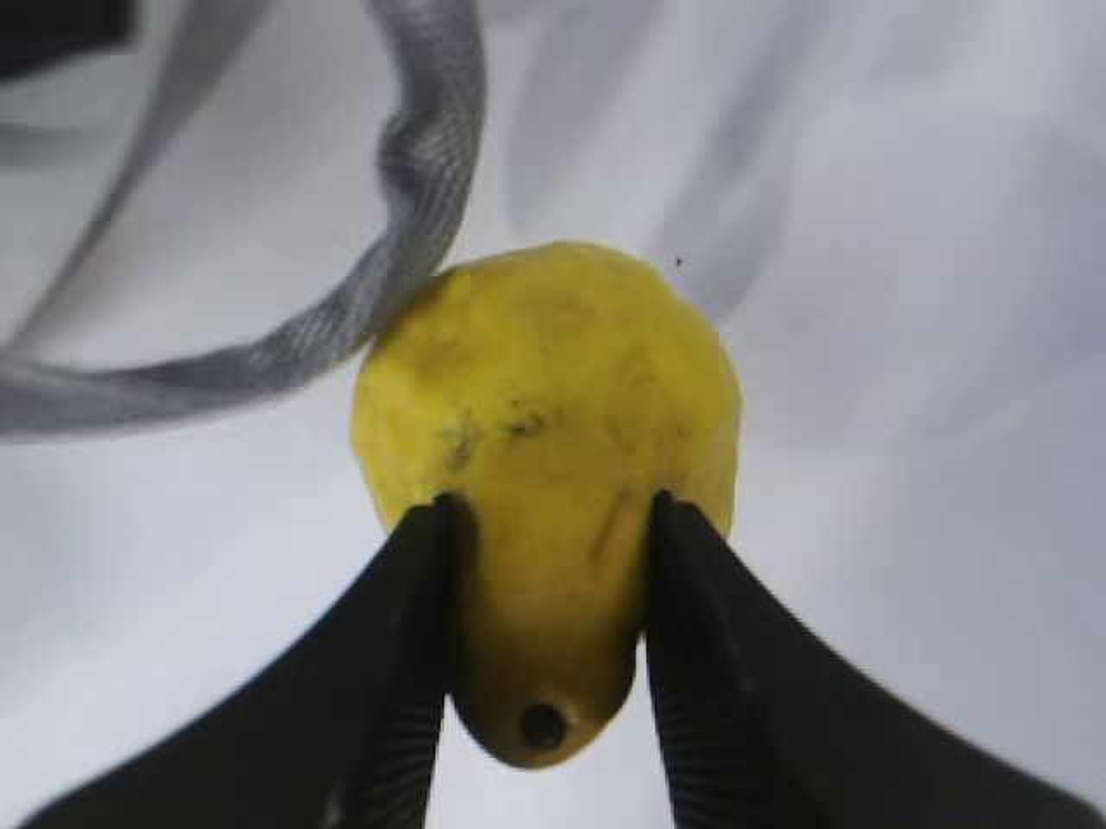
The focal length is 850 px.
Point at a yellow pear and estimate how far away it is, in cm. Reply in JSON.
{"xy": [550, 417], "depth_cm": 11.1}
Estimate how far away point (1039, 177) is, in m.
0.206
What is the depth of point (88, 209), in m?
0.240
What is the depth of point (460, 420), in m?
0.115
